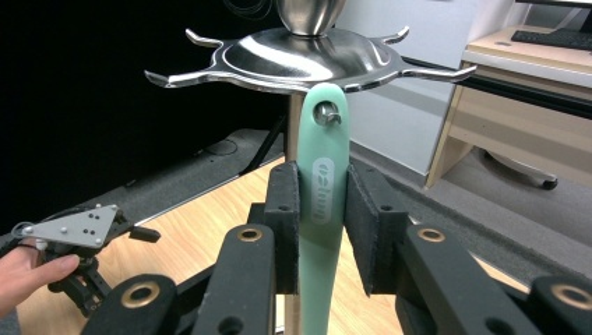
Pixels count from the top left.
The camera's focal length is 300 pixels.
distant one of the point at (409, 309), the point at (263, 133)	point at (263, 133)
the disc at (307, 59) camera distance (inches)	4.6
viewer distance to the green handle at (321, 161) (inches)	3.8
